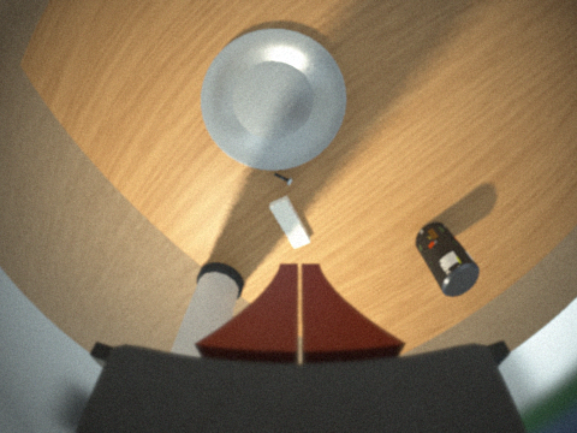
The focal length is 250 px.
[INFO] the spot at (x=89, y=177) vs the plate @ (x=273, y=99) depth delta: 106.7cm
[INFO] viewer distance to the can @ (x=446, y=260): 30.8cm
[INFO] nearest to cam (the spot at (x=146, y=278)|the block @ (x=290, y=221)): the block @ (x=290, y=221)
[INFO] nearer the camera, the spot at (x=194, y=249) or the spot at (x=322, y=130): the spot at (x=322, y=130)
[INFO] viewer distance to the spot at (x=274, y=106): 30.9cm
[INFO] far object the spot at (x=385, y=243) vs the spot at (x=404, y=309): the spot at (x=404, y=309)
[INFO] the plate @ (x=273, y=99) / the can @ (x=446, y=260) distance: 32.4cm
